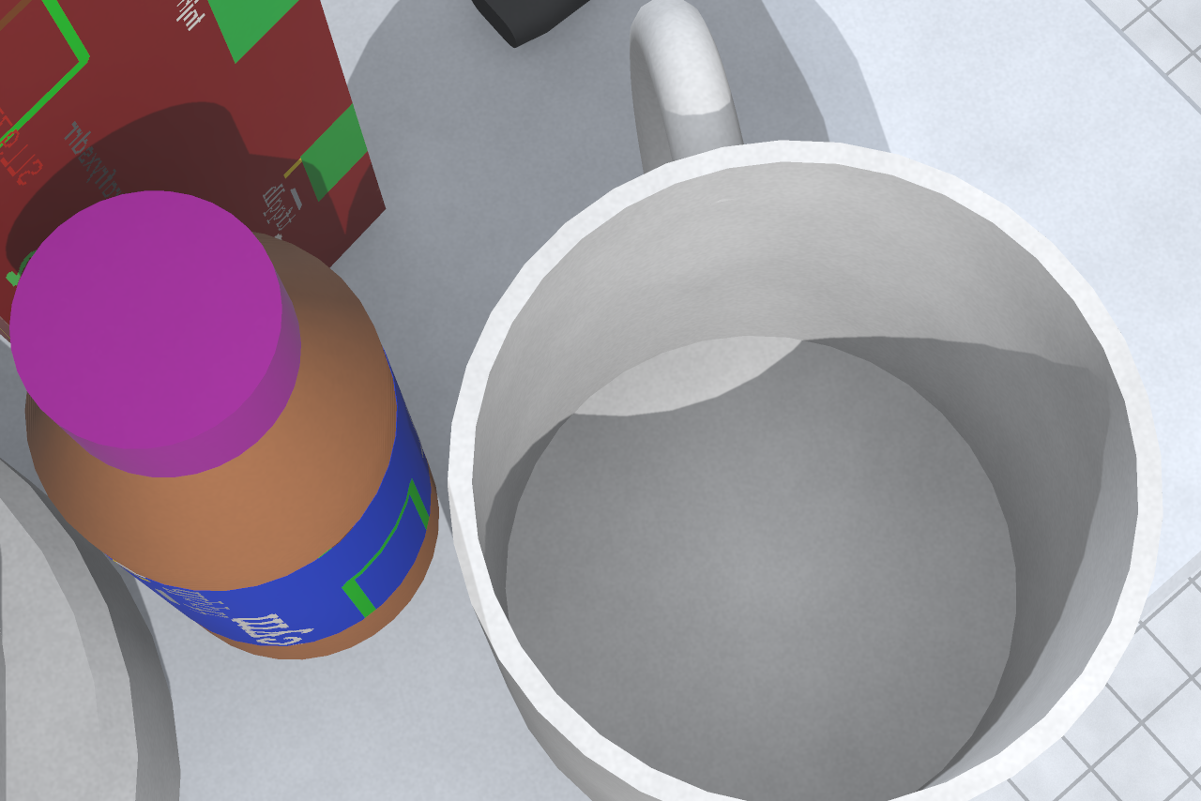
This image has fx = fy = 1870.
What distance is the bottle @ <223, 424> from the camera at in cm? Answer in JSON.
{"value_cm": 20.4}
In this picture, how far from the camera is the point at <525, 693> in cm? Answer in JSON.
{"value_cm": 22.1}
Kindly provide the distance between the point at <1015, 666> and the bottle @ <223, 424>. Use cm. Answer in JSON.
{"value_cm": 13.6}
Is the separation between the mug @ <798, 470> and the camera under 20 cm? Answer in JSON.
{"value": false}
